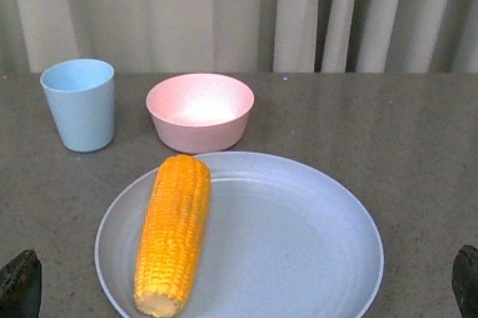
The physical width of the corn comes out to 4.8 centimeters.
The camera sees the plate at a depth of 39.7 centimeters.
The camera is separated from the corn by 37.6 centimeters.
